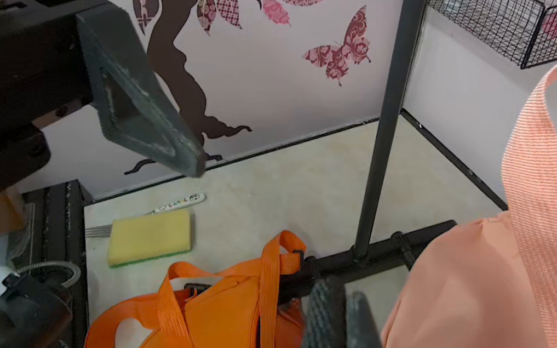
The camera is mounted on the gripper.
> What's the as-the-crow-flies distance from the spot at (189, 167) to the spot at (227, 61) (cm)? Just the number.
57.8
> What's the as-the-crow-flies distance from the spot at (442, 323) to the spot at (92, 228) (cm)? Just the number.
57.2
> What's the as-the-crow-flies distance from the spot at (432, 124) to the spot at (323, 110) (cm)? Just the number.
27.8
